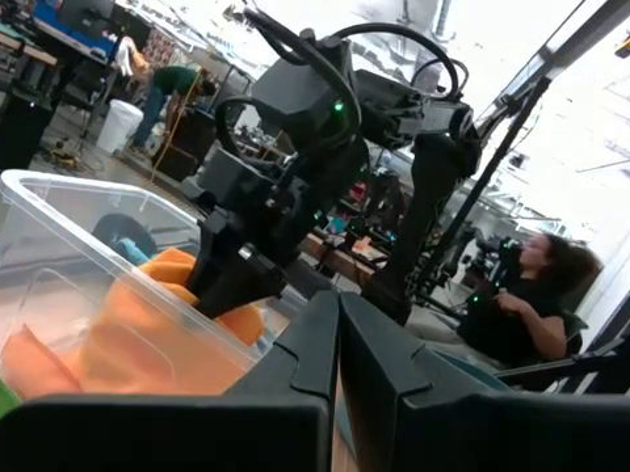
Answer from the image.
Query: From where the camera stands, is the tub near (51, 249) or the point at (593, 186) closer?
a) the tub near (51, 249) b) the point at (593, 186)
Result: a)
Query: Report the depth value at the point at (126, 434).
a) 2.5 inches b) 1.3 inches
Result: b)
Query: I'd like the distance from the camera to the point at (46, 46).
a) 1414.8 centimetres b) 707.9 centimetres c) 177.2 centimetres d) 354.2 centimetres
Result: d)
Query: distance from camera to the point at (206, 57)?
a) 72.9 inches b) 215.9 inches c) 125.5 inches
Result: b)
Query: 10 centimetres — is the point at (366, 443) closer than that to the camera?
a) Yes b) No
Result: a)
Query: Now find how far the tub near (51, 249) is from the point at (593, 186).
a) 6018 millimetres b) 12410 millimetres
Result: a)
